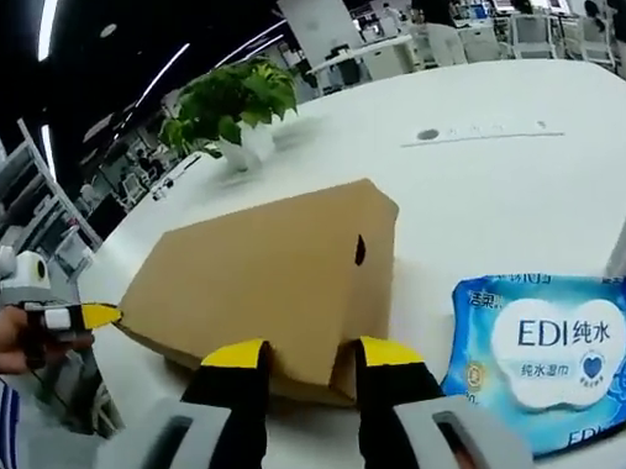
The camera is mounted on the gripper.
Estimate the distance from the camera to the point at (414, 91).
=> about 59.6 cm
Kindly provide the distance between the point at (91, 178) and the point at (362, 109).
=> about 631.6 cm
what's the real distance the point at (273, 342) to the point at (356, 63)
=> about 467.3 cm
